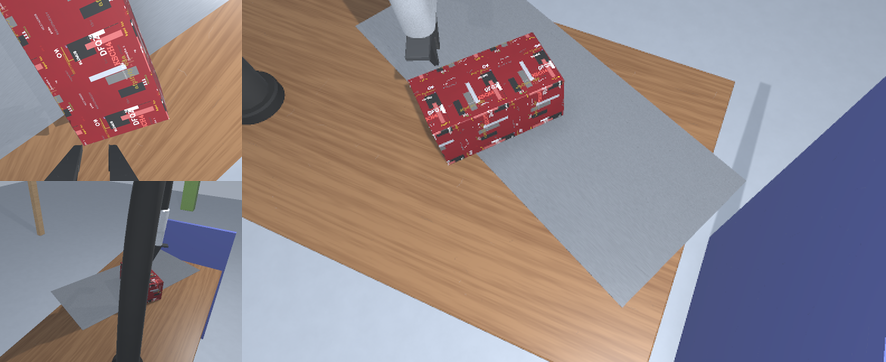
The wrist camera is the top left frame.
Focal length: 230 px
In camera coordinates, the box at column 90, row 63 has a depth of 208 mm.
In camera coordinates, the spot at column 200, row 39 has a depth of 281 mm.
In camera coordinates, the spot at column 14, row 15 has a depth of 192 mm.
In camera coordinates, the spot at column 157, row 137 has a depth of 351 mm.
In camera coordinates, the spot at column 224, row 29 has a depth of 274 mm.
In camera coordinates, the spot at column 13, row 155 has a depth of 381 mm.
